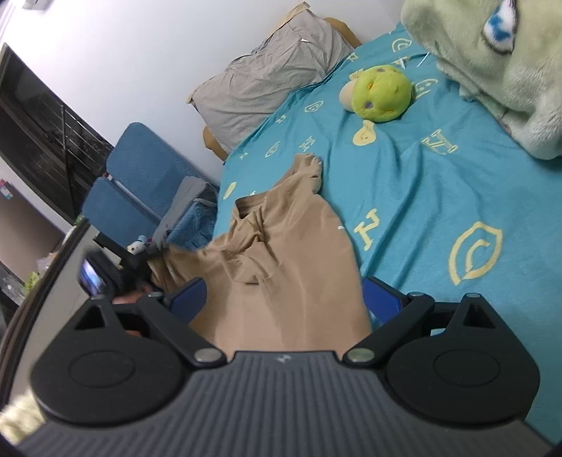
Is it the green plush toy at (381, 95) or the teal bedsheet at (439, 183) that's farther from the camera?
The green plush toy

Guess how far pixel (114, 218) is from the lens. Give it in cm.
About 136.9 cm

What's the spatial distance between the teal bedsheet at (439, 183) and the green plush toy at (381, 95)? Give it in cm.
About 23.5 cm

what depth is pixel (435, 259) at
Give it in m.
About 0.228 m

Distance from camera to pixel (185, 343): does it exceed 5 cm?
Yes

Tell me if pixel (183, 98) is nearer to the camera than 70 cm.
No

